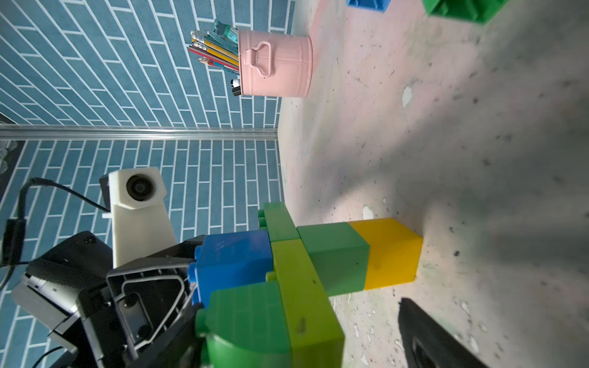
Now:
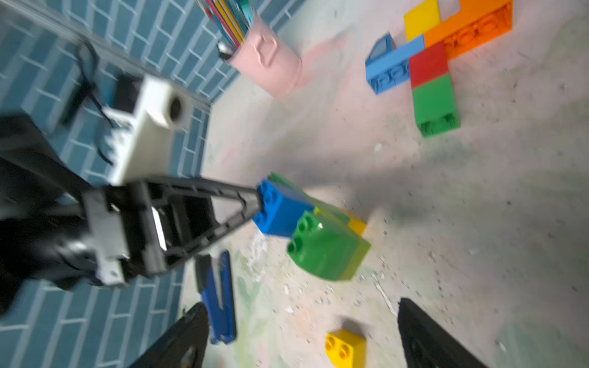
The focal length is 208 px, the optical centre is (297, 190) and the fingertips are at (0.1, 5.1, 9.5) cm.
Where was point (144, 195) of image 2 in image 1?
[110, 293]
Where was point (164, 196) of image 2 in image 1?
[122, 289]
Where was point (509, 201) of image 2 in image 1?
out of view
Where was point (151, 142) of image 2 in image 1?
[138, 225]
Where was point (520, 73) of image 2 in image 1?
out of view
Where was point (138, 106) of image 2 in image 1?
[111, 201]
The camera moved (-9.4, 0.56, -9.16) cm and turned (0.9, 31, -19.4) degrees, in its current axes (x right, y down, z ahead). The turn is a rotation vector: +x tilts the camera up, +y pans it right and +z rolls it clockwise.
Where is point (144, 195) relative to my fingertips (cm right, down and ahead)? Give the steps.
In image 1: (110, 293)
Lens distortion: small
With the camera's turn undone = (110, 293) rotated by (-0.9, -31, 19.4) degrees = (-513, 252)
Parallax in x = -513 - 144 = -657 px
Pixels from centre = -513 - 297 = -810 px
Depth = (focal length * move right - pixels from centre * move ahead) / parallax = (208 * (-9.4) - (-810) * (-9.16)) / (-657) = (-1955.2 - 7419.6) / (-657) = -9374.8 / (-657) = 14.3 cm
Right of the camera = (x - centre x) * depth / focal length = (144 - 297) * 14.3 / 208 = -10.5 cm
Down from the camera = (y - centre y) * depth / focal length = (195 - 190) * 14.3 / 208 = 0.3 cm
Offset = (right, down, depth) - fingertips = (-10.5, 0.3, 14.3) - (0.1, 5.1, 9.5) = (-10.6, -4.8, 4.8) cm
Between the fingers? no
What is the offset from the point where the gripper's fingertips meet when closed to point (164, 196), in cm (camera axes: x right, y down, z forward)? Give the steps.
In image 1: (122, 289)
Lens distortion: small
With the camera's turn undone = (122, 289) rotated by (-0.9, -31, 19.4) degrees = (-420, 247)
Parallax in x = -420 - 164 = -584 px
Pixels from centre = -420 - 297 = -717 px
Depth = (focal length * move right - pixels from centre * move ahead) / parallax = (208 * (-9.4) - (-717) * (-9.16)) / (-584) = (-1955.2 - 6567.72) / (-584) = -8522.92 / (-584) = 14.6 cm
Right of the camera = (x - centre x) * depth / focal length = (164 - 297) * 14.6 / 208 = -9.3 cm
Down from the camera = (y - centre y) * depth / focal length = (196 - 190) * 14.6 / 208 = 0.4 cm
Offset = (right, down, depth) - fingertips = (-9.3, 0.4, 14.6) - (0.1, 5.1, 9.5) = (-9.4, -4.7, 5.1) cm
Between the fingers? no
